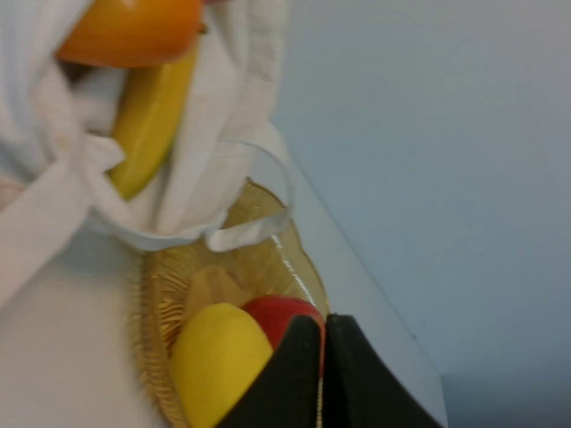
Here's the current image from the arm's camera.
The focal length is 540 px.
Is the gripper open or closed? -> I can't tell for sure, because only a dark, blurry part of it shows at the bottom edge.
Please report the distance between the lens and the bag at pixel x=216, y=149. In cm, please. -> Approximately 34.3 centimetres.
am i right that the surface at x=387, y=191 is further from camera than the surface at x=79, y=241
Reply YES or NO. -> YES.
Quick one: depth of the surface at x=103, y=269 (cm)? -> Approximately 32.5 centimetres.
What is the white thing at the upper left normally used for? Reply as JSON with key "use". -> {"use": "carrying items"}
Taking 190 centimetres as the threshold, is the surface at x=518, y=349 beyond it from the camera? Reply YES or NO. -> NO.
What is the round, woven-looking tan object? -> A basket
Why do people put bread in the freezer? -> Freezing bread slows mould and staling, so it keeps for longer.
